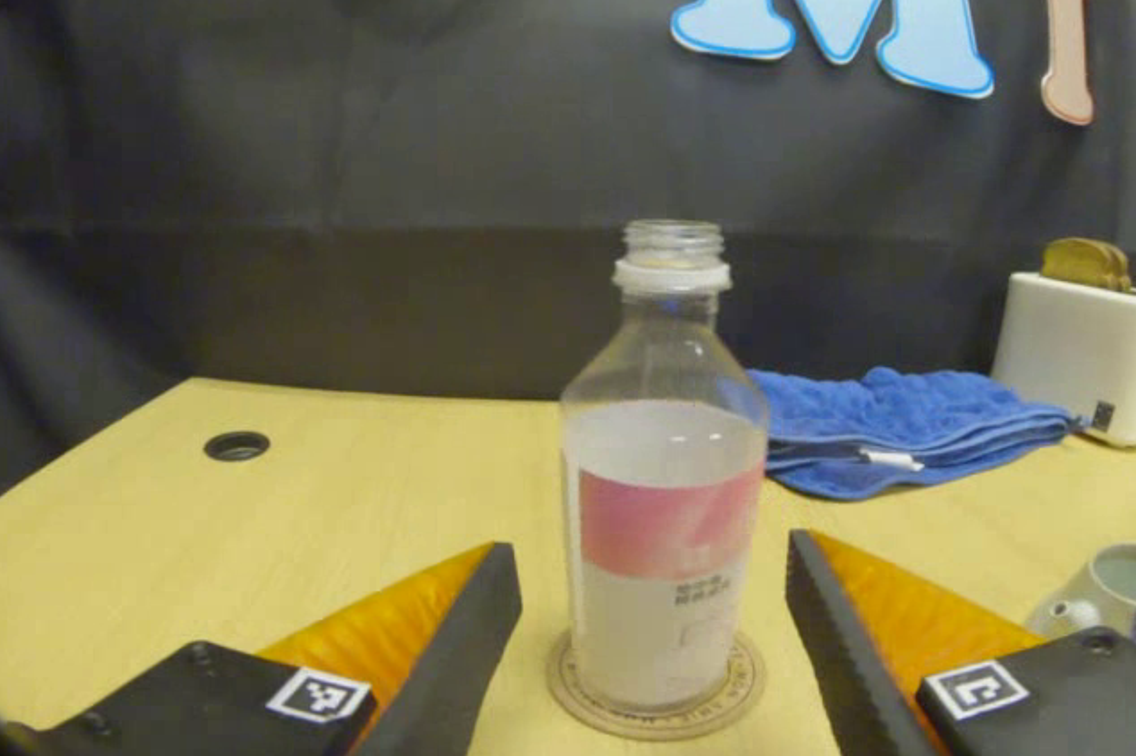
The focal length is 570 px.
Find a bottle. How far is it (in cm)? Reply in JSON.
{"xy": [665, 403], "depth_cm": 14.1}
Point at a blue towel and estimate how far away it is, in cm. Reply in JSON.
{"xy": [880, 430], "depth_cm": 43.9}
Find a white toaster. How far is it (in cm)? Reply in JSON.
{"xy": [1095, 346], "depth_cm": 44.8}
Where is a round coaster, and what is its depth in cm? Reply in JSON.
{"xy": [714, 713], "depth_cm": 16.4}
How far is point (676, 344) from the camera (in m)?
0.149
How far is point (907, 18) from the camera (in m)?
0.500
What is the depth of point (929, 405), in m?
0.476
